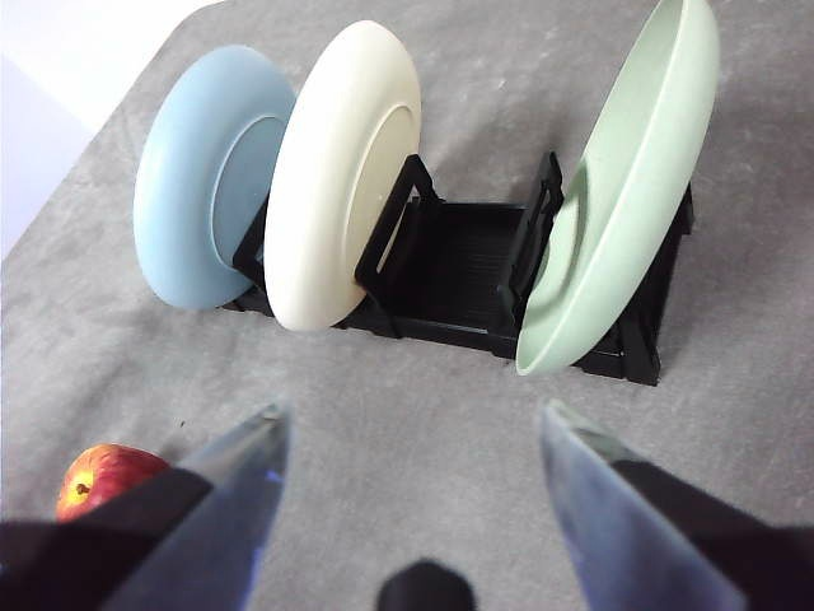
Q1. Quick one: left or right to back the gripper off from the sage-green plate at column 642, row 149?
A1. left

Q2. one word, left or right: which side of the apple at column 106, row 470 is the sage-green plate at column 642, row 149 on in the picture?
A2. right

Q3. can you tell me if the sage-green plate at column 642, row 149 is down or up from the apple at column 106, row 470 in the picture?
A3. up

